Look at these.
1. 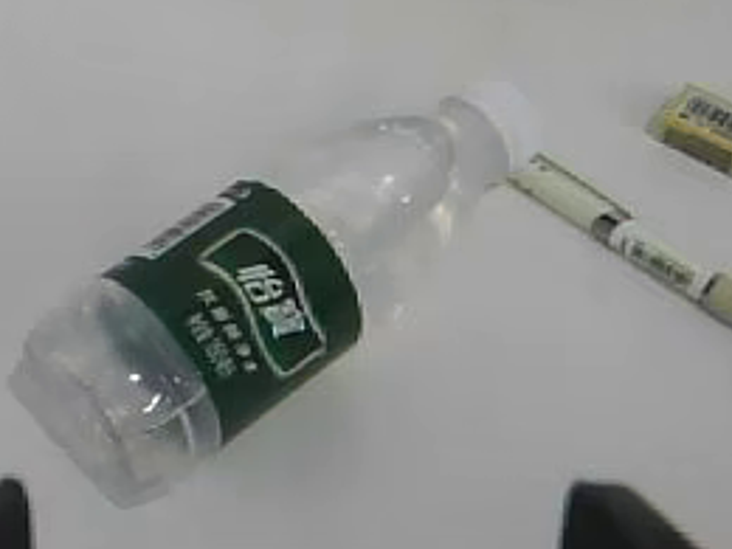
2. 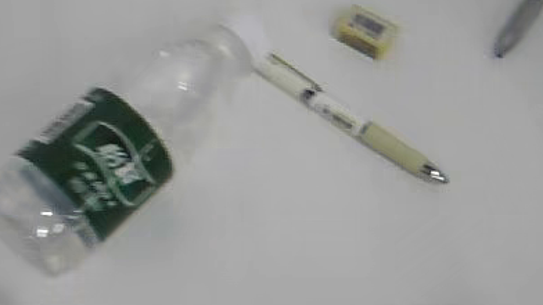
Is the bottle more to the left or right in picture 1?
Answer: left
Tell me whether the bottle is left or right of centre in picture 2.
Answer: left
